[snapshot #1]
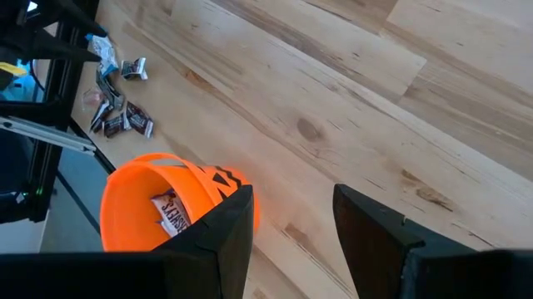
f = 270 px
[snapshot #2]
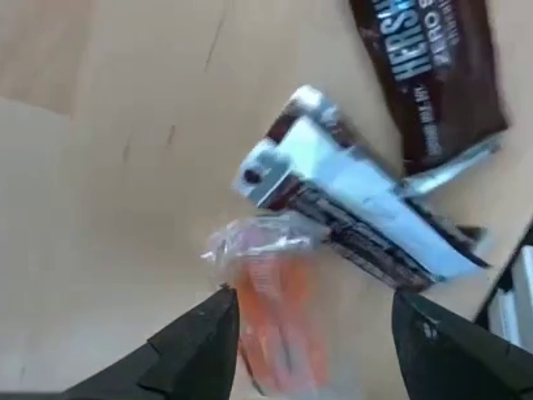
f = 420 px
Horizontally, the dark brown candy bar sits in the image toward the right.
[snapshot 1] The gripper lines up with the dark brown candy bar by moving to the left.
